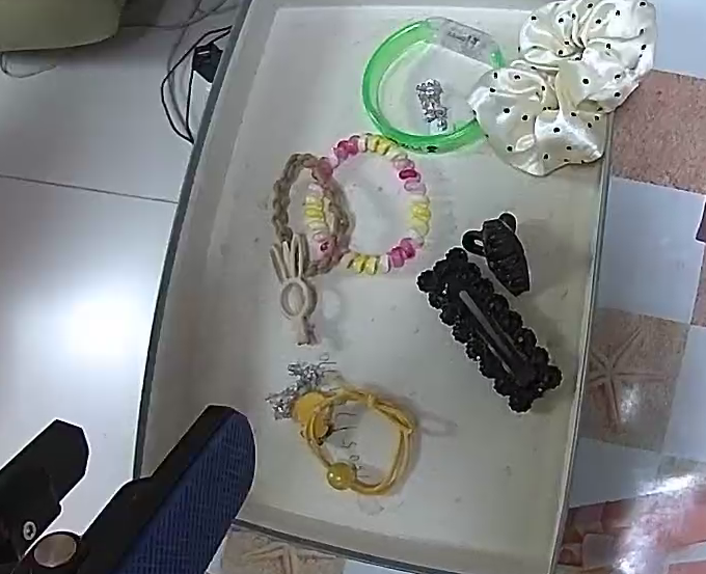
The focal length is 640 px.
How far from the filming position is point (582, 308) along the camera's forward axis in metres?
0.281

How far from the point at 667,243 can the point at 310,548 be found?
0.716 feet

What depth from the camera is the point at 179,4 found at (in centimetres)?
118.0

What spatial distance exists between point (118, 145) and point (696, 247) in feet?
3.662

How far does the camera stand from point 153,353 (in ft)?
1.049

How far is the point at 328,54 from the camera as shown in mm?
354

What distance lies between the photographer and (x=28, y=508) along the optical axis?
0.145 meters

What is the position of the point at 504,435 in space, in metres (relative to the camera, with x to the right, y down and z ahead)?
(0.067, 0.069, 0.283)

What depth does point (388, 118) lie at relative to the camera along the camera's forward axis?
1.083 feet

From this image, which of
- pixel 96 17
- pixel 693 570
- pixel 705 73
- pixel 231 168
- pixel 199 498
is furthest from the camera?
pixel 96 17

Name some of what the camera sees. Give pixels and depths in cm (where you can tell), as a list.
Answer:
- beige clip [298,249]: 32.5 cm
- beaded bracelet [383,212]
- cream dotted scrunchie [574,72]: 25.1 cm
- grey tray [206,144]: 33.7 cm
- yellow hair tie [357,440]
- green bangle [391,77]

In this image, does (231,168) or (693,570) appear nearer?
(693,570)

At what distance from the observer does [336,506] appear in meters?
0.305

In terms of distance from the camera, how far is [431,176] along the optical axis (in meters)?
0.316

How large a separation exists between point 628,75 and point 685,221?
8.1 centimetres

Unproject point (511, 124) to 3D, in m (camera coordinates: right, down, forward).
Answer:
(0.070, -0.073, 0.274)

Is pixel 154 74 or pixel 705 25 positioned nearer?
pixel 705 25

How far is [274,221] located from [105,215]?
925 mm
